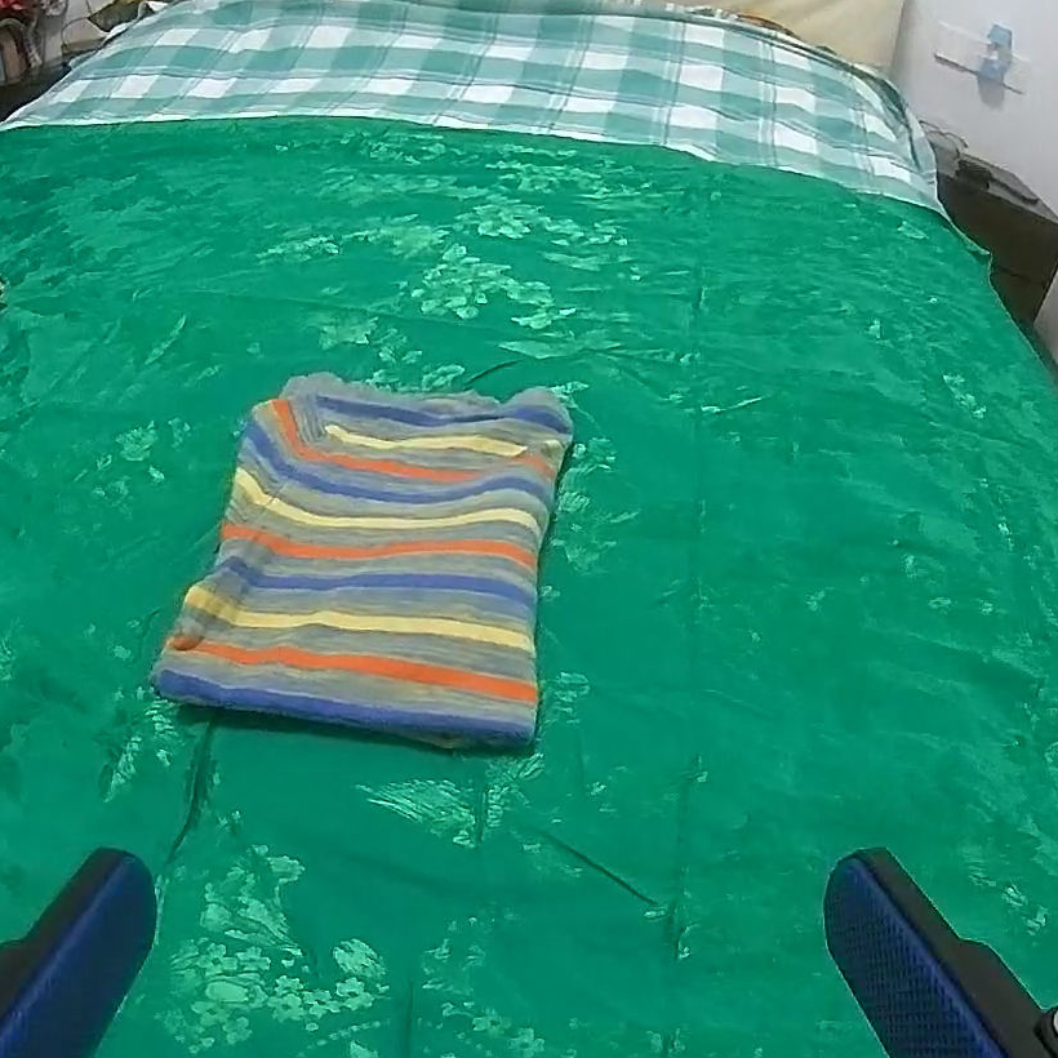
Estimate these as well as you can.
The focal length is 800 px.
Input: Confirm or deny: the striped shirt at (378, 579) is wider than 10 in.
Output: No
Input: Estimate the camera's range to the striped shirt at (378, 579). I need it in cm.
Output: It's 44.0 cm away.
